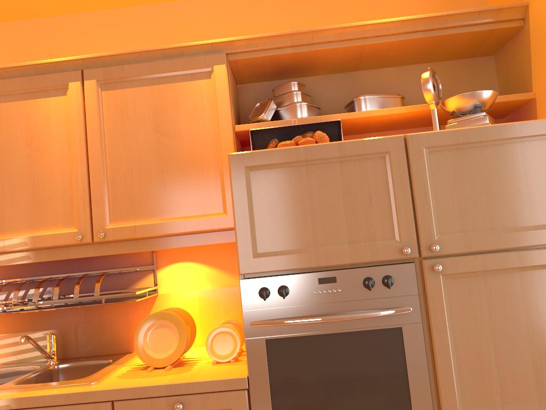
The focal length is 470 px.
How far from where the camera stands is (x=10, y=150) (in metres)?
1.93

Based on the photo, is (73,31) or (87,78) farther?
(73,31)

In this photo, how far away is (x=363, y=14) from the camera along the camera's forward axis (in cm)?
224

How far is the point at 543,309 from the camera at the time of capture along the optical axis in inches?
59.5

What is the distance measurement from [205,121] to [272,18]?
0.71m

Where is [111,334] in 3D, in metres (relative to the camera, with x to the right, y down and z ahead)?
(-0.74, 0.59, 2.16)

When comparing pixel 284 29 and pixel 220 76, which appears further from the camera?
pixel 284 29

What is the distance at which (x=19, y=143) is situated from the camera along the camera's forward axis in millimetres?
1935

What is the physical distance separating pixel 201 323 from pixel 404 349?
98cm

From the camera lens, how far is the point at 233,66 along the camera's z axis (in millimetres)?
2014

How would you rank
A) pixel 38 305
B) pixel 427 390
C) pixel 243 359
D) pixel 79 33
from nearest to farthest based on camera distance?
1. pixel 427 390
2. pixel 243 359
3. pixel 38 305
4. pixel 79 33

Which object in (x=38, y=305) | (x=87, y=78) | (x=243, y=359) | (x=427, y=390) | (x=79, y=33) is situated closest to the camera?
(x=427, y=390)

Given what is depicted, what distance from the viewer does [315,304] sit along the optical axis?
1544mm

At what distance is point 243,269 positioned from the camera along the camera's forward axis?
156 centimetres

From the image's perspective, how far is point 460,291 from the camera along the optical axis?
153cm

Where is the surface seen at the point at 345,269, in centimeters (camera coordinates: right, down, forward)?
(24, 21, 156)

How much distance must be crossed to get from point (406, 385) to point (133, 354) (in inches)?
45.8

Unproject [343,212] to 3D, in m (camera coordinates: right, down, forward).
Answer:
(0.23, 0.03, 1.57)

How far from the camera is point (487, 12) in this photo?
73.5 inches

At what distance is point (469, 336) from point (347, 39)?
1.21 meters

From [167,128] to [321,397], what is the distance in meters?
1.16

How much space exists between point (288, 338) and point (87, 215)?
94 cm

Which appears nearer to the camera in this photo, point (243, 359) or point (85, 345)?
point (243, 359)
